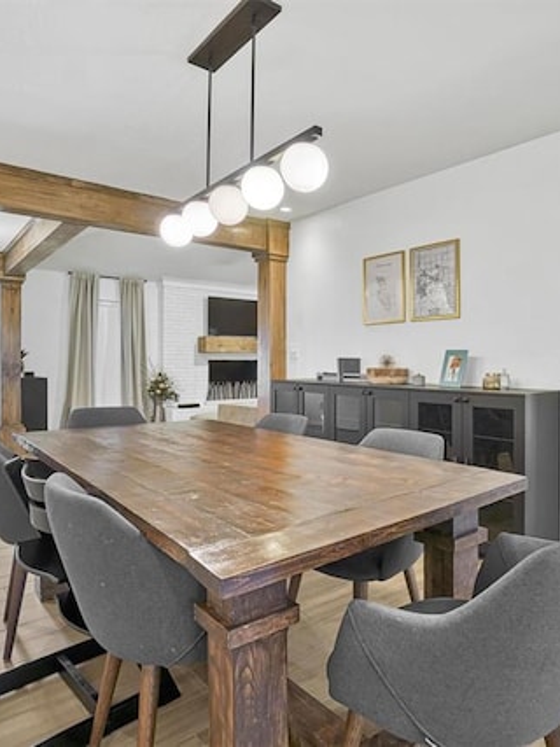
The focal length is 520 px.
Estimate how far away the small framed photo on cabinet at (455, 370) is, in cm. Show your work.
Endpoints: (453, 349), (453, 386)
Real size ~ 25.2 cm
Size in the image = 386 - 349 = 37 px
Distance from the camera = focal length * real size / size in the image = 520 * 25.2 / 37 = 354.2 cm
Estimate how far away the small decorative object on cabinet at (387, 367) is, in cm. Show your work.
Endpoints: (366, 370), (409, 370)
Real size ~ 31.9 cm
Size in the image = 409 - 366 = 43 px
Distance from the camera = focal length * real size / size in the image = 520 * 31.9 / 43 = 385.8 cm
